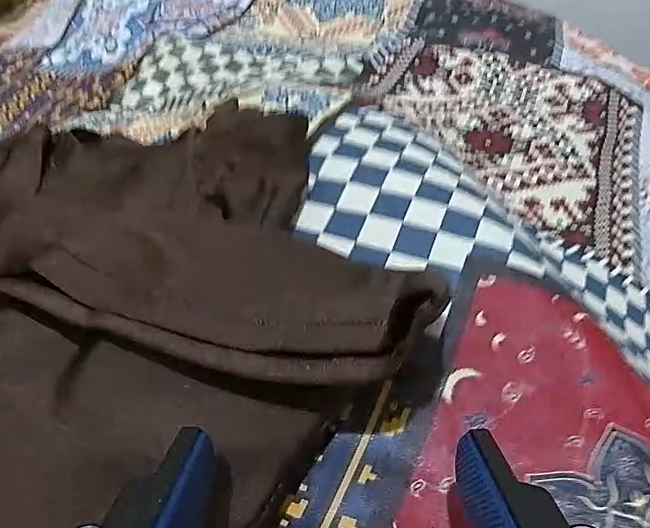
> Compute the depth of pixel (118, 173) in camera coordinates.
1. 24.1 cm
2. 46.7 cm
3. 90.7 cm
1.
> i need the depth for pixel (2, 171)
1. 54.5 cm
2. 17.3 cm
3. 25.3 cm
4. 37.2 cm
3.
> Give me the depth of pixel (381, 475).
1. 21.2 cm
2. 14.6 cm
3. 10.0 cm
2.
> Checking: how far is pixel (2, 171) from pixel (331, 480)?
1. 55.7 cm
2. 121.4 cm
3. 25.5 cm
3.
